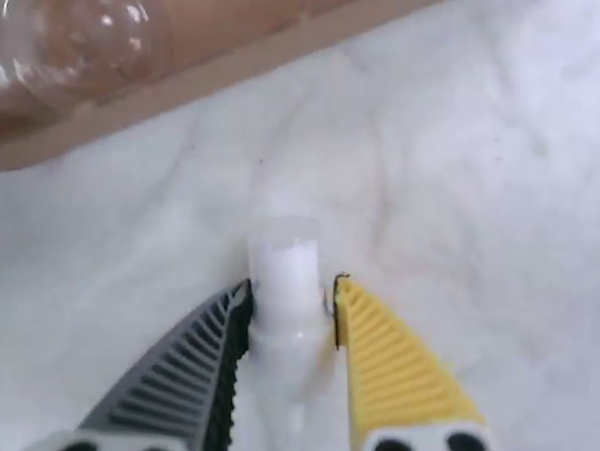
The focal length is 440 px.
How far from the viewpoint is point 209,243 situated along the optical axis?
14.0 centimetres

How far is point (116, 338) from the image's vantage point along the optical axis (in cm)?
14.0

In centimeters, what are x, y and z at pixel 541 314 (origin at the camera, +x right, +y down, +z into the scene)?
(8.4, 3.1, 15.5)

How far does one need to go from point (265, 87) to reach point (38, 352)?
0.354 ft

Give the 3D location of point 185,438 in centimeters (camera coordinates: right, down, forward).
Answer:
(-2.0, 3.7, 7.7)

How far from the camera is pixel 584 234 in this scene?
0.15 metres

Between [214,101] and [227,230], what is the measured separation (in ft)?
0.13

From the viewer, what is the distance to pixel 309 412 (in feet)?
0.47

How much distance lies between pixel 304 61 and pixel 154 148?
0.05 meters

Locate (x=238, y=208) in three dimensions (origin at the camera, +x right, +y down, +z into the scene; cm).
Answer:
(-1.9, -0.5, 13.9)

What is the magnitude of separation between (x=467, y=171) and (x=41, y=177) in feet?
0.43

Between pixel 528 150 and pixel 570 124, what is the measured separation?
0.02 meters

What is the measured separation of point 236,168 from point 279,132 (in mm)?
17

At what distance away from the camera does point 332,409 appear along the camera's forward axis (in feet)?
0.47

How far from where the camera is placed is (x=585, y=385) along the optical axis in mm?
159

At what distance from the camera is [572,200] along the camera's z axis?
151 millimetres

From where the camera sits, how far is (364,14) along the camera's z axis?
0.14 meters

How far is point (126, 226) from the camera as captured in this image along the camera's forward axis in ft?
0.45
